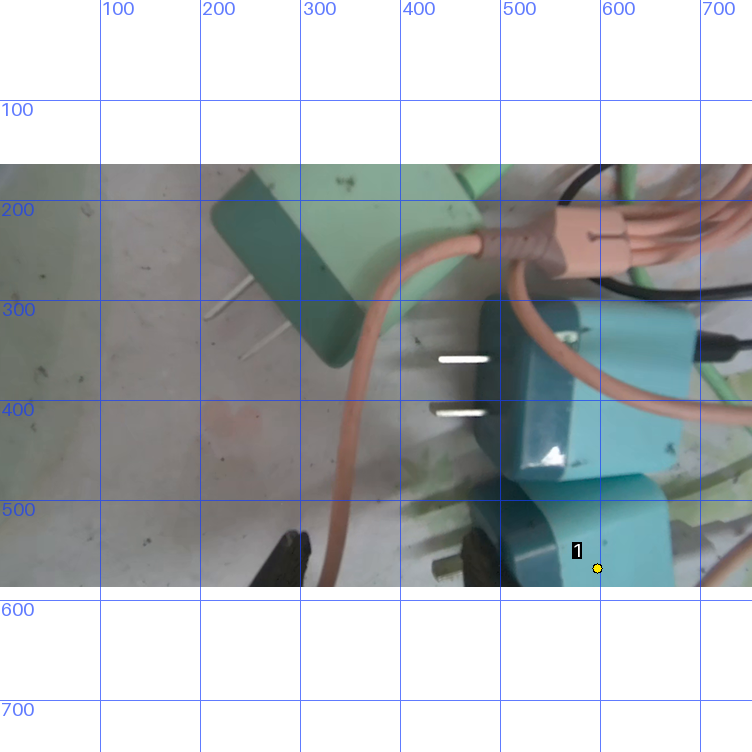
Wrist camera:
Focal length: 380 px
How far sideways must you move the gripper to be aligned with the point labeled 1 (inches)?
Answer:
right: 2.1 in
